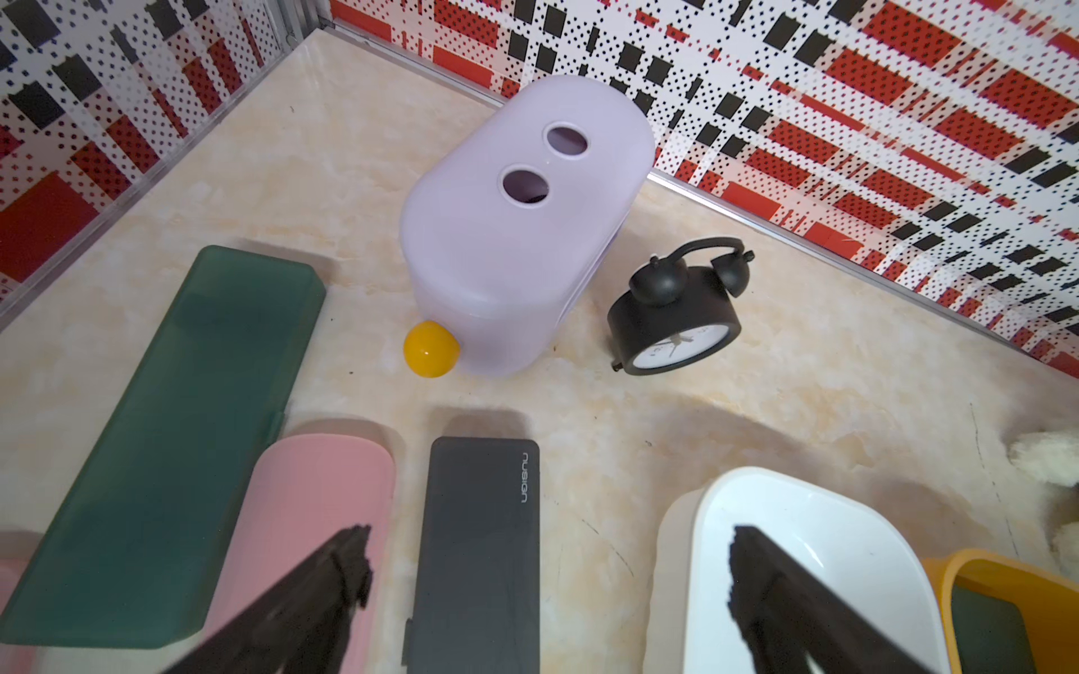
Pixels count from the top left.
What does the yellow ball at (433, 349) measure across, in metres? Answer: ~0.030 m
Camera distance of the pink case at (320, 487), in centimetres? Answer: ~22.5 cm
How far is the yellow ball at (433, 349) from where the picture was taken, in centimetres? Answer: ~21.0 cm
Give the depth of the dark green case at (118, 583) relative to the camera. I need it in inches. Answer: ~7.0 in
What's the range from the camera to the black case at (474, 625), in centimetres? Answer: ~20.2 cm
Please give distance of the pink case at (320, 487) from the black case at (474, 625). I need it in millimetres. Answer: ~115 mm
